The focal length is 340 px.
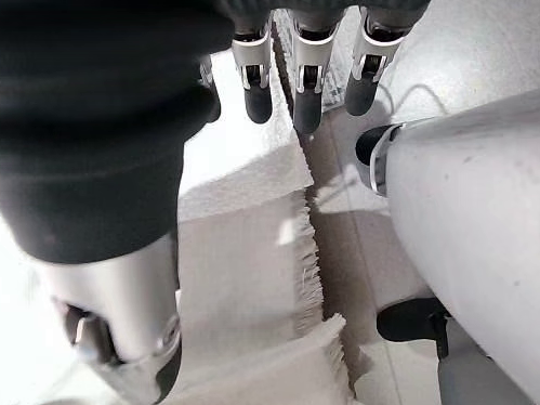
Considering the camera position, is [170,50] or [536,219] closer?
[170,50]

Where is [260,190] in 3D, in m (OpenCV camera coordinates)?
(-0.012, -0.015, 0.395)

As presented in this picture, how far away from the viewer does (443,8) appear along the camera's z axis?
52.0 centimetres

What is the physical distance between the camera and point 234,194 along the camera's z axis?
386mm

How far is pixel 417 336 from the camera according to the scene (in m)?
0.585

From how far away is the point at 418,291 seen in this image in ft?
2.014

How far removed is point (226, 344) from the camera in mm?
393

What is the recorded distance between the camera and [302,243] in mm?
428

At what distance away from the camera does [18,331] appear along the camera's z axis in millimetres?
311

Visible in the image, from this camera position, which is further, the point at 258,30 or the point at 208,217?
the point at 208,217

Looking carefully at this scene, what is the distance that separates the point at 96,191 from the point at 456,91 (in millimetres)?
608

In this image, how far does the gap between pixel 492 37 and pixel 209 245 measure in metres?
0.518

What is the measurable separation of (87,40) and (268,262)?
0.375m

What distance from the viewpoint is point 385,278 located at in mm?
615

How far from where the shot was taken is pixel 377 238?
603mm

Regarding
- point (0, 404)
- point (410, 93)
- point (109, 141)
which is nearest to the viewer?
point (109, 141)

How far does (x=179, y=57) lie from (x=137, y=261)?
0.126 ft

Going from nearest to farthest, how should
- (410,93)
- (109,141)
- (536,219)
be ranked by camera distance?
(109,141)
(536,219)
(410,93)

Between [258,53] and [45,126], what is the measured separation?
11.1 centimetres

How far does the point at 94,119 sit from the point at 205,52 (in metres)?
0.023

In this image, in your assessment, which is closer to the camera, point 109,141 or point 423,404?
point 109,141

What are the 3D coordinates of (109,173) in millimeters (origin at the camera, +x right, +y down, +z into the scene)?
(-26, -5, 56)

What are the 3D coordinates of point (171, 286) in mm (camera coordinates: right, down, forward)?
(-23, 19, 77)
